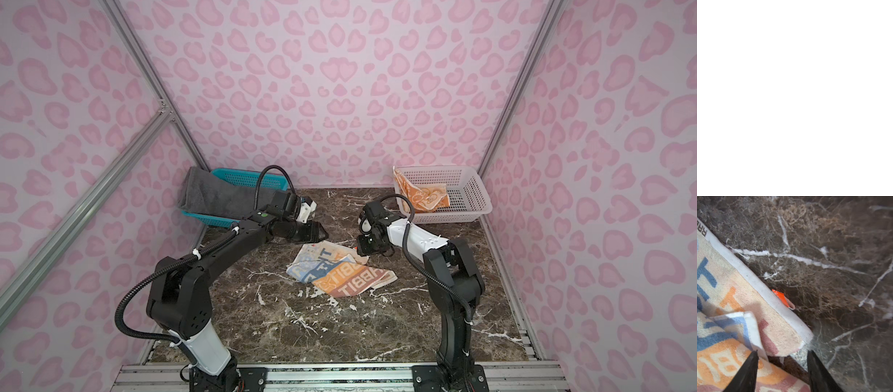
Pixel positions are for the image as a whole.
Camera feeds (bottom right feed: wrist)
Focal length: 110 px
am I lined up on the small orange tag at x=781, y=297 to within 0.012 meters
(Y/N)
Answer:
N
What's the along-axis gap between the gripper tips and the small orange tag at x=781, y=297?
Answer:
It's 0.053 meters.
